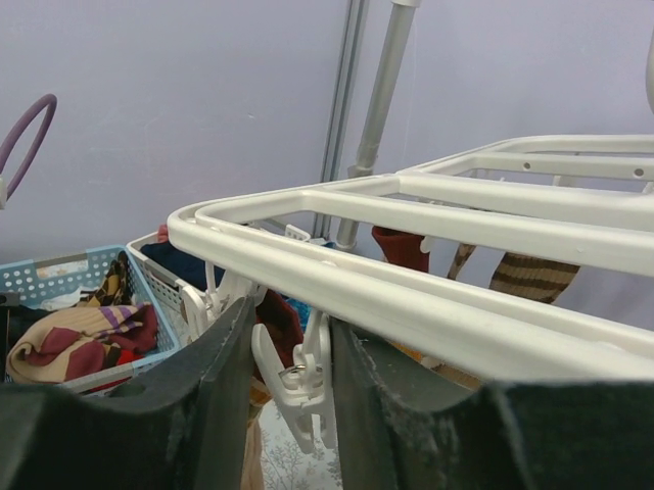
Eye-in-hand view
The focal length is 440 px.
Question: How much depth separates the point at (x=529, y=410) from the point at (x=69, y=154)? Use centimetres. No need to be exact. Just the number.
Answer: 73

Question: camera distance: the point at (x=332, y=121) less than the point at (x=546, y=50)?
Answer: no

Question: Which is at less depth: the point at (x=55, y=319) or the point at (x=398, y=339)?
Answer: point at (x=398, y=339)

Question: Say the depth of the point at (x=576, y=79). Use centimetres. No need to be exact. Just the number.
Answer: 53

Question: What distance is there between the point at (x=332, y=121) and the point at (x=69, y=154)? Use centimetres. No need to be exact. Just the number.
Answer: 52

